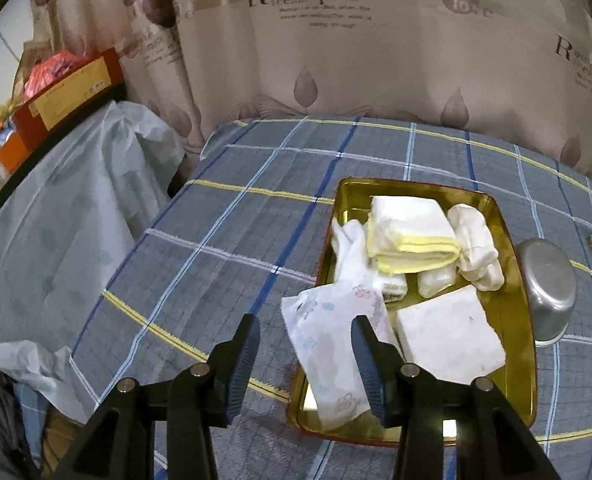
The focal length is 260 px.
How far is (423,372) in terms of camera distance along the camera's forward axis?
69 millimetres

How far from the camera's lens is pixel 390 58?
32.6cm

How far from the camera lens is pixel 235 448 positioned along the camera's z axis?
0.476 feet

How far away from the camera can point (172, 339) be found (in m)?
0.214

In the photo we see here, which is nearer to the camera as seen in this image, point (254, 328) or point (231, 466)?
point (254, 328)

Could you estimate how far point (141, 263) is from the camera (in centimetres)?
28.6

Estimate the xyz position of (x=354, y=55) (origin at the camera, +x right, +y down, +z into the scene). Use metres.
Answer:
(0.097, -0.318, 0.348)

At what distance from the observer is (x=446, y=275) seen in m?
0.181

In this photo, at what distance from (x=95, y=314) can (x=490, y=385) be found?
0.372 metres

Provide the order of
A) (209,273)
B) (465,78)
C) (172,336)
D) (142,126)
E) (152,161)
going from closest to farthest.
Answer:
1. (172,336)
2. (209,273)
3. (465,78)
4. (142,126)
5. (152,161)

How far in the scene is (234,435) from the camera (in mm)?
152

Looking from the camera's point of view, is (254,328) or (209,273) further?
(209,273)

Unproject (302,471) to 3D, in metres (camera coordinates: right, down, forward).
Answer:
(0.003, 0.166, 0.129)

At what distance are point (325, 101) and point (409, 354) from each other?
463mm

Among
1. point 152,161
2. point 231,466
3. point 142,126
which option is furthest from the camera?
point 152,161

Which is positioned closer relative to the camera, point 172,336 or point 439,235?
point 439,235

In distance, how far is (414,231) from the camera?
7.02 inches

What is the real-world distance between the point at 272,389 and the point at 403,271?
14.0 cm

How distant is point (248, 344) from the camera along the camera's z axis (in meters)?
0.096

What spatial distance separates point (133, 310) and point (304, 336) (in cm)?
21.0

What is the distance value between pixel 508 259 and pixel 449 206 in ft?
0.299

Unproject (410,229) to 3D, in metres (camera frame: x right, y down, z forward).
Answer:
(0.086, -0.009, 0.180)

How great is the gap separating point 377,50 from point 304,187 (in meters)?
0.273
